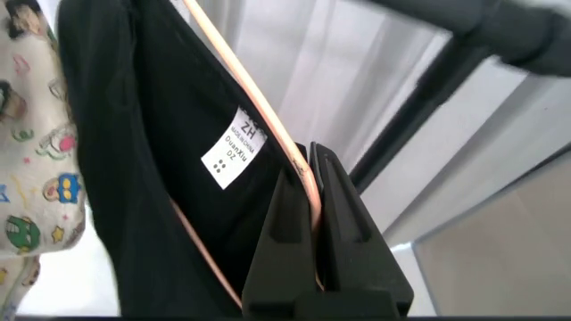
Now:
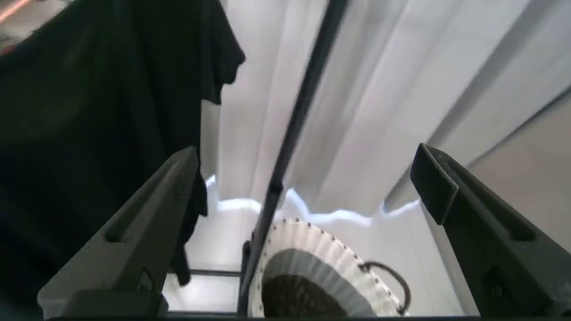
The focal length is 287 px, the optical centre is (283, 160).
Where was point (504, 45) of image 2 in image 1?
[503, 111]
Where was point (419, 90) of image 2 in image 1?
[418, 148]
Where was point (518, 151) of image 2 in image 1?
[506, 208]
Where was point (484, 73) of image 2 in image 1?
[481, 135]
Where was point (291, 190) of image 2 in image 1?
hidden
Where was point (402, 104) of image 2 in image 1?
[400, 160]
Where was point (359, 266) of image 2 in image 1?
out of view
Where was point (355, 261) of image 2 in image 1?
out of view
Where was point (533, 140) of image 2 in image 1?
[520, 199]
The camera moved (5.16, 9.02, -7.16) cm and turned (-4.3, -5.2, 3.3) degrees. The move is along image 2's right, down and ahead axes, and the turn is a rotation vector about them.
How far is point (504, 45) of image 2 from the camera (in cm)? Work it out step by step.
In image 1: (503, 111)
Lens distortion: too large to triangulate
Depth by eye ≈ 77.9 cm
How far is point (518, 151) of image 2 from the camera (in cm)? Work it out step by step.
In image 1: (506, 208)
Lens distortion: too large to triangulate
Depth by eye ≈ 107.1 cm
